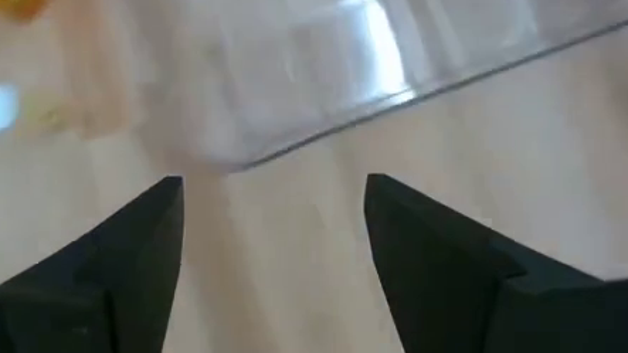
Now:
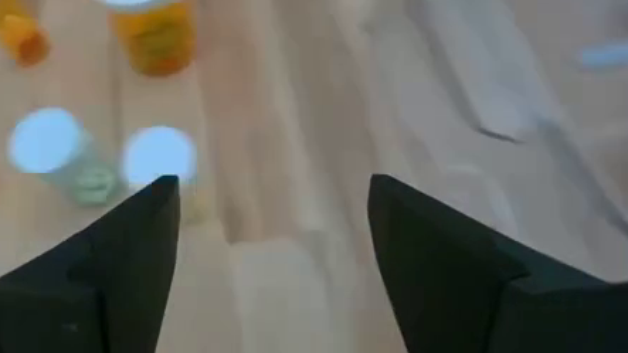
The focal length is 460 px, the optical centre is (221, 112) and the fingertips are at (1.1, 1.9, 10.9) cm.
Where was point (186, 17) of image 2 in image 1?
out of view
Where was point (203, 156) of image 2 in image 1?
[64, 81]
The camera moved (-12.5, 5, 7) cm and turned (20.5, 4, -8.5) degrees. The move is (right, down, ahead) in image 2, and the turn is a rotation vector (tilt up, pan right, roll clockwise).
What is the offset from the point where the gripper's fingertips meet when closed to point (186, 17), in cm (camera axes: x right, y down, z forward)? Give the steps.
In image 1: out of view, so can't triangulate
Depth by eye: about 22.1 cm
Right of the camera = (x - centre x) * depth / focal length = (186 - 221) * 22.1 / 460 = -1.7 cm
Down from the camera = (y - centre y) * depth / focal length = (17 - 112) * 22.1 / 460 = -4.6 cm
Offset = (right, down, depth) - fingertips = (-1.7, -4.6, 22.1) - (1.1, 1.9, 10.9) = (-2.8, -6.5, 11.2) cm
If I closed now, would that point be between the fingertips? no
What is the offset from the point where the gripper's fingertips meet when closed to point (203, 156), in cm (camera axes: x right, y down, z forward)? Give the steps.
In image 1: (64, 81)
Lens distortion: small
Corrected for the turn = (64, 81) rotated by (-20.5, -4, 8.5) degrees = (15, 223)
Disparity in x = 15 - 203 = -188 px
Pixels from centre = 15 - 221 = -206 px
Depth = (focal length * move right - pixels from centre * move ahead) / disparity = (460 * (-12.5) - (-206) * 7) / (-188) = (-5750 - (-1442)) / (-188) = -4308 / (-188) = 22.9 cm
Right of the camera = (x - centre x) * depth / focal length = (203 - 221) * 22.9 / 460 = -0.9 cm
Down from the camera = (y - centre y) * depth / focal length = (156 - 112) * 22.9 / 460 = 2.2 cm
Offset = (right, down, depth) - fingertips = (-0.9, 2.2, 22.9) - (1.1, 1.9, 10.9) = (-2.0, 0.3, 12.0) cm
If I closed now, would that point be between the fingertips? no
